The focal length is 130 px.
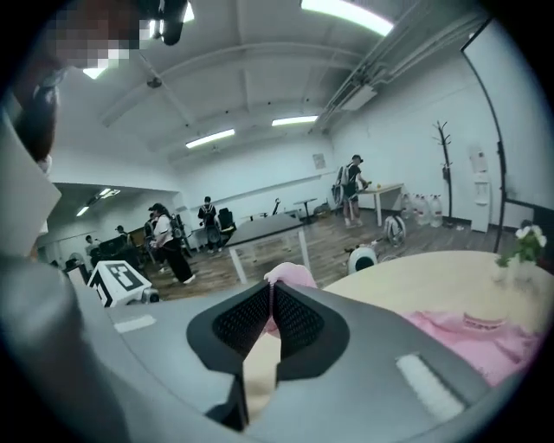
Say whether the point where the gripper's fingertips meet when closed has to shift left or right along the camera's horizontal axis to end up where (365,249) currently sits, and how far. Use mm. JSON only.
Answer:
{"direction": "right", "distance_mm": 882}

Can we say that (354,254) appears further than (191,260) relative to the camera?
No

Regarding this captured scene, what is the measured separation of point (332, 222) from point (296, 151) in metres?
2.738

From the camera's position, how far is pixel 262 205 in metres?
4.469

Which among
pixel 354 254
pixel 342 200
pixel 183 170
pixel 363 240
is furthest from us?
pixel 183 170

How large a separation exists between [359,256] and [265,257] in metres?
1.756

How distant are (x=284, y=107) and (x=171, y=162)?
3865mm

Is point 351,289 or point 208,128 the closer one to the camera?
point 351,289

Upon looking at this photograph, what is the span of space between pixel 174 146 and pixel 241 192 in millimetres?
2496

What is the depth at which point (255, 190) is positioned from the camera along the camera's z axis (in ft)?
14.371

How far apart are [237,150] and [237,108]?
1.605 metres

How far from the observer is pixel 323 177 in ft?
14.855

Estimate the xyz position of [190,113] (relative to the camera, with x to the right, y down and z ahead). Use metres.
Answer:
(-1.894, -2.321, 2.175)

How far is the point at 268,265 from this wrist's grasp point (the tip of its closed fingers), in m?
2.184

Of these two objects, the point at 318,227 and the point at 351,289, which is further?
the point at 318,227

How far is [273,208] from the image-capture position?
451.0 cm

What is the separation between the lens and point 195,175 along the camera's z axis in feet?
13.308

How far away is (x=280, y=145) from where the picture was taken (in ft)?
13.869

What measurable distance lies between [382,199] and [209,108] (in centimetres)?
480.1

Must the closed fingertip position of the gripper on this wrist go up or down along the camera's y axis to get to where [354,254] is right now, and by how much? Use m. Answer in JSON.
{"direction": "down", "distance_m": 0.319}

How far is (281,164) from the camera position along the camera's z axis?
4.326 m

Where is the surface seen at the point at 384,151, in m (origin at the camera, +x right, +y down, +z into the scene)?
(2.649, -1.570, 2.404)

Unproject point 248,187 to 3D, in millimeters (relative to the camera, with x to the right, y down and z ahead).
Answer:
(-895, -1007, 4316)

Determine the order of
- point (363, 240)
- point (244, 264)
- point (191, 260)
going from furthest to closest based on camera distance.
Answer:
point (191, 260)
point (244, 264)
point (363, 240)

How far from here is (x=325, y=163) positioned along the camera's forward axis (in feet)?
14.580

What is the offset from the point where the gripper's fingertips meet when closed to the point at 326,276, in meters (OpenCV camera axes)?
(0.649, 0.677, 1.360)

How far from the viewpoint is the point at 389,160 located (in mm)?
2341
